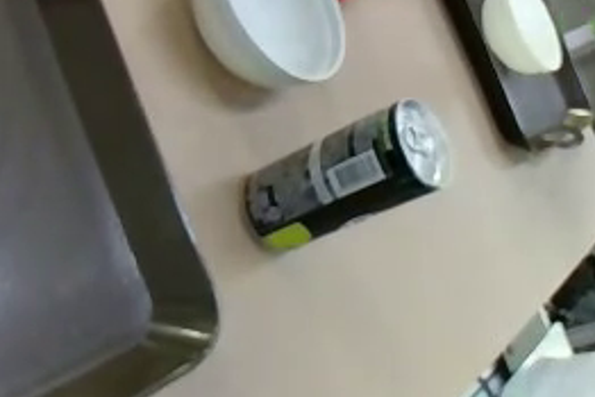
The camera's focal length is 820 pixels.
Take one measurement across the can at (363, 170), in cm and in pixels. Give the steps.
Real size: about 12.2 cm
Opposite edges: (251, 221), (443, 134)
Size in pixels = sqrt((443 - 251)^2 + (221 - 134)^2) = 211 px
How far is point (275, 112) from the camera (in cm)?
54.8
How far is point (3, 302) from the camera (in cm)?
34.0
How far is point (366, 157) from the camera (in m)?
0.421
